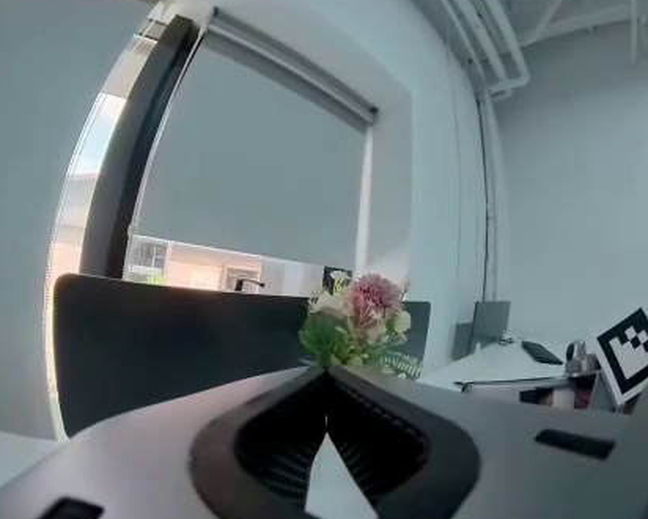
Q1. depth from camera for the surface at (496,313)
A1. About 110.3 cm.

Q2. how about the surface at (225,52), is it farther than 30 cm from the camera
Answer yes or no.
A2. Yes

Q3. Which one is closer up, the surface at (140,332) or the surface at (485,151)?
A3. The surface at (140,332) is the nearer one.

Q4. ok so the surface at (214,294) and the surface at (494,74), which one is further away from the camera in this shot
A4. The surface at (494,74) is the more distant one.

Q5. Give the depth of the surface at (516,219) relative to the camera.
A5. Around 143.2 cm.

